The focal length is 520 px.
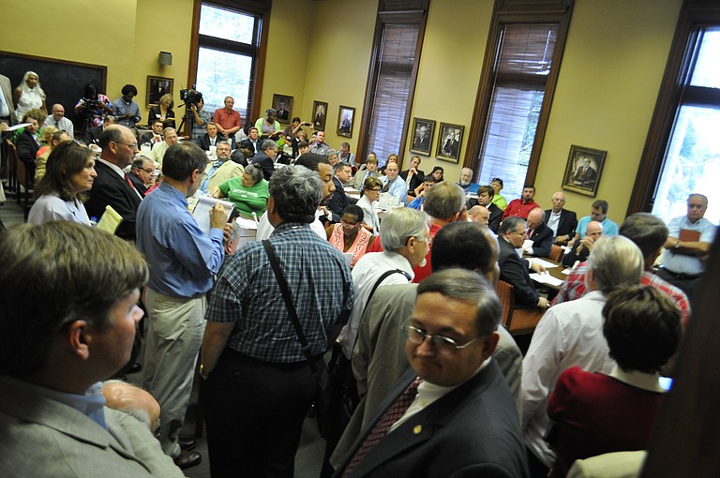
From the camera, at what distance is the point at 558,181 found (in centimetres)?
917

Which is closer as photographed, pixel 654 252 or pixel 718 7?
pixel 654 252

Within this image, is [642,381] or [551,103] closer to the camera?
[642,381]

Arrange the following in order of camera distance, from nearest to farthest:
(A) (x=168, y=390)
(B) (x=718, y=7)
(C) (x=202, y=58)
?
(A) (x=168, y=390), (B) (x=718, y=7), (C) (x=202, y=58)

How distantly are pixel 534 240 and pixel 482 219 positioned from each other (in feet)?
6.34

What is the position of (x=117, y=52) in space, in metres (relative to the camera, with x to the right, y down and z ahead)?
(-5.37, -4.13, 11.61)

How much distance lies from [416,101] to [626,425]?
11032 mm

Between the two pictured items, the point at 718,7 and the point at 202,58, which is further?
the point at 202,58

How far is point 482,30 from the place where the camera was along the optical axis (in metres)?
10.6

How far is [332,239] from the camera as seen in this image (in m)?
4.41

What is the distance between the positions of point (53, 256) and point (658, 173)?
28.2 ft

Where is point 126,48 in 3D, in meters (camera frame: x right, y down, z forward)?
(-5.22, -4.26, 11.69)

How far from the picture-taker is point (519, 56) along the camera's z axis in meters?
10.0

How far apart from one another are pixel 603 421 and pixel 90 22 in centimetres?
1256

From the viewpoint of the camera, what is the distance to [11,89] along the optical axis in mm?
10492

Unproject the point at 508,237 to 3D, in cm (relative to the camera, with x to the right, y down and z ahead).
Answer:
(124, -1, 438)

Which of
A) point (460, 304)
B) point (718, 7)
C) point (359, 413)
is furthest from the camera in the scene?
point (718, 7)

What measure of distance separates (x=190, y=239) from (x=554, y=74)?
27.5 ft

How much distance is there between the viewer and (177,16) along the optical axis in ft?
42.3

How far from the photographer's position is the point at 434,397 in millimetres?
1451

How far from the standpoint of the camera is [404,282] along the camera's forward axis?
249 cm

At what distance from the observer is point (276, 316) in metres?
2.16

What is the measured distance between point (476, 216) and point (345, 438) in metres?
3.60
